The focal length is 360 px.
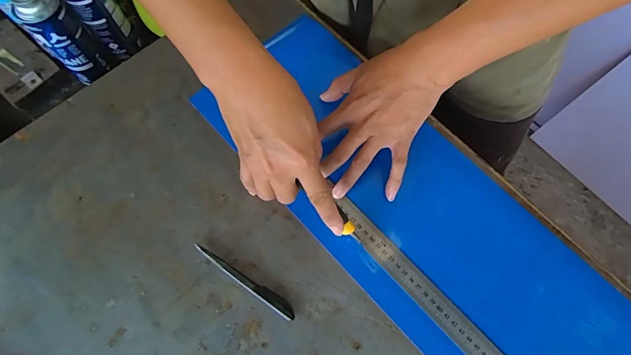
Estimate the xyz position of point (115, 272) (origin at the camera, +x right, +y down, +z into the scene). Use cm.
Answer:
(-21.6, 10.2, 38.6)

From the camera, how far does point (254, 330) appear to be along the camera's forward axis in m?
0.37

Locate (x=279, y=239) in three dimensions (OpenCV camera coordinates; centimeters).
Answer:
(-4.0, 7.0, 40.0)

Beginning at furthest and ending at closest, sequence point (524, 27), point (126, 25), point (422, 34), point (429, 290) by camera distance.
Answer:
point (126, 25) → point (429, 290) → point (422, 34) → point (524, 27)

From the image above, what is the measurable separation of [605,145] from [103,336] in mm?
1926

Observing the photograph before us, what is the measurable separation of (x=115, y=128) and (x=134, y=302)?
0.691 ft

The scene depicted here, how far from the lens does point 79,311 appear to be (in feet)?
1.23

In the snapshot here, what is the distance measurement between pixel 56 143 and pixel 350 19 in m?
0.40

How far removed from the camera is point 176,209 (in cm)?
41.2

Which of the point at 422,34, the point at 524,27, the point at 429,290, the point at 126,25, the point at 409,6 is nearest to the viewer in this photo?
the point at 524,27

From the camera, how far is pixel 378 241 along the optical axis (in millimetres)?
403

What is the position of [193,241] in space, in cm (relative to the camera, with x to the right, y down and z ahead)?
(-13.6, 7.2, 40.0)

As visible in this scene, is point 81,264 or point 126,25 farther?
point 126,25

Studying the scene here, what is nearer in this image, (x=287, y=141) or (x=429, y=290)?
(x=287, y=141)

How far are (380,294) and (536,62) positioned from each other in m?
0.35

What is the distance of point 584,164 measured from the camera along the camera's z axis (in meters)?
1.58

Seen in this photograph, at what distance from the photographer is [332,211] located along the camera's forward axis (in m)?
0.35

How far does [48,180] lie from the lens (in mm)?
420

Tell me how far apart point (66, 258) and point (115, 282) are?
2.45 inches

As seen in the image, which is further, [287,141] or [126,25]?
[126,25]

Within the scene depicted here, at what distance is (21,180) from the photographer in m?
0.42

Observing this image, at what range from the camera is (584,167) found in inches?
62.13

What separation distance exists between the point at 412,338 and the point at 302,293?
4.83 inches
